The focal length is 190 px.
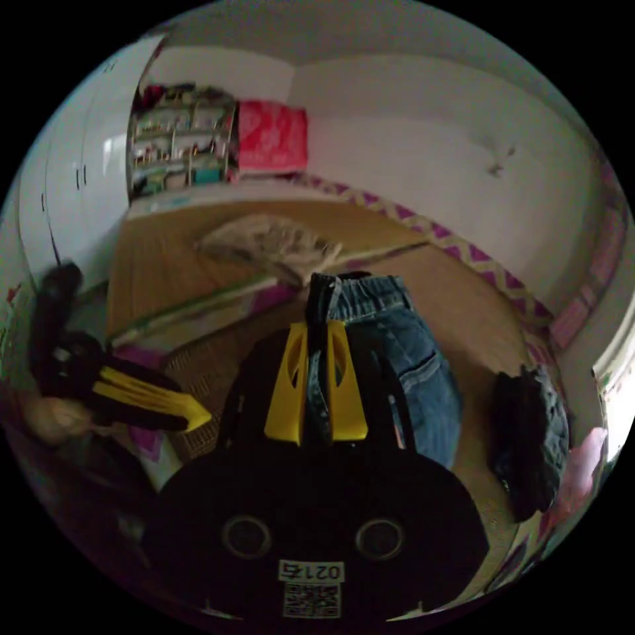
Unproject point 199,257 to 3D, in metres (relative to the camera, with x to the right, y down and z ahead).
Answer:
(-0.442, -0.245, 0.620)

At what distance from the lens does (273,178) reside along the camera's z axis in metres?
2.35

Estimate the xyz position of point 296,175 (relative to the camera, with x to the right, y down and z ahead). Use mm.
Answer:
(-303, -2396, 2540)

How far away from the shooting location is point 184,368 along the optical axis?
0.35 metres

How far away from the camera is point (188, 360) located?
36.2 centimetres

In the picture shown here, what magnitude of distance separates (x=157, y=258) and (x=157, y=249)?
9.2 cm

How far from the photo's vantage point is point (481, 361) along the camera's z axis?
0.58 meters

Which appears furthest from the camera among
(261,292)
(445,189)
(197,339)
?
(445,189)

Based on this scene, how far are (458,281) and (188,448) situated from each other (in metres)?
1.62

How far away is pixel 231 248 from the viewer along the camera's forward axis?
643mm

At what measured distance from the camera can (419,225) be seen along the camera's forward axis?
5.871 ft

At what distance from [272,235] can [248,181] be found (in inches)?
91.51

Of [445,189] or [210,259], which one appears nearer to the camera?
[210,259]

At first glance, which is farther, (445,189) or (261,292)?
(445,189)

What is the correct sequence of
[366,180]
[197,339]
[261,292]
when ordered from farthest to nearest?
[366,180]
[261,292]
[197,339]

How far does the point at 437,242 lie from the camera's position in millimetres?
1720

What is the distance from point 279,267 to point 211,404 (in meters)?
0.47

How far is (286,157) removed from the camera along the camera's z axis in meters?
2.16

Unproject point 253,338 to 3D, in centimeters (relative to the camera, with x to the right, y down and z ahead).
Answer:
(-14.8, 4.1, 44.5)

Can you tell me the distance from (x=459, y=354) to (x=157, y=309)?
100.4cm

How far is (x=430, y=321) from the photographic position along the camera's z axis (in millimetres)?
664

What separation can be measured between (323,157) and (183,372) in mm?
3113

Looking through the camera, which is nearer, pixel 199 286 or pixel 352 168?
pixel 199 286
